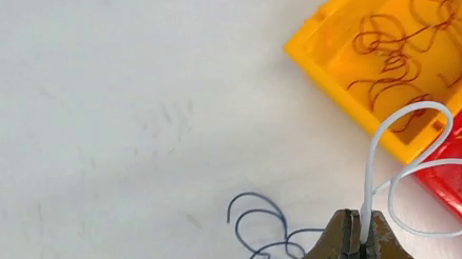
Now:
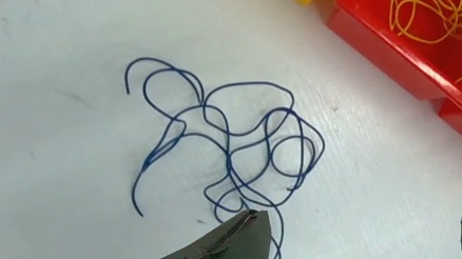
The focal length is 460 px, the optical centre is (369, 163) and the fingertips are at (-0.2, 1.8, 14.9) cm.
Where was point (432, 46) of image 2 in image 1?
out of view
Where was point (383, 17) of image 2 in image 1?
[453, 186]
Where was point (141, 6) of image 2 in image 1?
[255, 149]
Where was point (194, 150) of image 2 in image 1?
out of view
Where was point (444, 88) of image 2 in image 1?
out of view
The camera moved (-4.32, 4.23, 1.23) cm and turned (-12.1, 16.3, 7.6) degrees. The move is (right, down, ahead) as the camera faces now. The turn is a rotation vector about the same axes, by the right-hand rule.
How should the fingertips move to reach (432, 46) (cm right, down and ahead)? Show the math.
Same point in image 1: out of view, so can't triangulate
Estimated depth ≈ 38.2 cm
Right of the camera = (x - centre x) × depth / focal length = (432 - 369) × 38.2 / 460 = 5.2 cm
Down from the camera = (y - centre y) × depth / focal length = (46 - 163) × 38.2 / 460 = -9.7 cm
From the fingertips = (right, down, depth) - fingertips = (5.2, -9.7, 38.2) - (-0.2, 1.8, 14.9) = (5.4, -11.5, 23.3) cm
Between the fingers? no
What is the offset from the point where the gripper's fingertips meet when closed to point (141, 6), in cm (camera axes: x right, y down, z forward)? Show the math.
Same point in image 1: (255, 149)
Lens distortion: small
With the camera's turn undone = (255, 149) rotated by (12.1, -16.3, -7.6) degrees = (87, 69)
Parallax in y = 69 - 6 = 63 px
Pixels from centre = 69 - 163 = -94 px
Depth = (focal length × move down - pixels from centre × move ahead) / parallax = (460 × 4.23 - (-94) × 1.23) / 63 = (1945.8 - (-115.62)) / 63 = 2061.42 / 63 = 32.7 cm
Right of the camera ≈ -16.4 cm
Down from the camera ≈ -11.3 cm
From the fingertips = (right, down, depth) - fingertips = (-16.4, -11.3, 32.7) - (-0.2, 1.8, 14.9) = (-16.2, -13.1, 17.8) cm
Between the fingers? no
